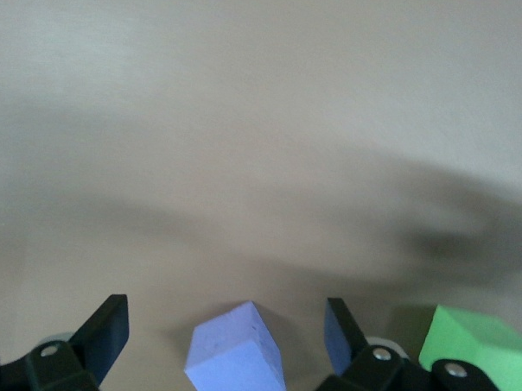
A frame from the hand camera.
Hand placement for shoving the green block seen at (474, 338) away from the gripper: right or left side of it, from the camera's view?
Left.
If this photo were rotated 180 degrees, would the purple block seen at (234, 354) end up to the left or right of the green block seen at (474, 338)?
Right.
